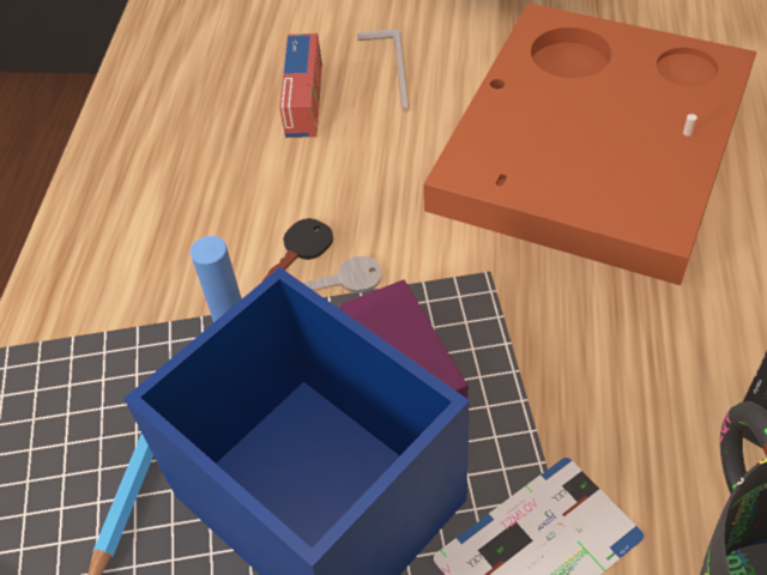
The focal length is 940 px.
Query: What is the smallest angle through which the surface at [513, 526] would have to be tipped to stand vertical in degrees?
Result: roughly 90 degrees
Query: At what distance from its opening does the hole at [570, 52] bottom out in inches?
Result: roughly 0.5 inches
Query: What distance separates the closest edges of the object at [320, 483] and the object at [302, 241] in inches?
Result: roughly 2.7 inches
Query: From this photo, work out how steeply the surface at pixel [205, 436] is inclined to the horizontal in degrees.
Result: roughly 90 degrees
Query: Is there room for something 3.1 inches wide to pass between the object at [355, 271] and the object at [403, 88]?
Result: yes
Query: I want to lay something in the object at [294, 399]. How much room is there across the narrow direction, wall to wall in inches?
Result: roughly 3.2 inches
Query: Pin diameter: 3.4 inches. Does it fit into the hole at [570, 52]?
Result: no
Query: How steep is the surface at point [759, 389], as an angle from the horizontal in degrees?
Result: roughly 90 degrees
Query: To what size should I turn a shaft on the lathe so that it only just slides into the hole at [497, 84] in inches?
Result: roughly 0.4 inches
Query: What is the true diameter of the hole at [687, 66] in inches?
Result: roughly 1.5 inches
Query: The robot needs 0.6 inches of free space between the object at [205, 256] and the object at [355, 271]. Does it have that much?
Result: yes
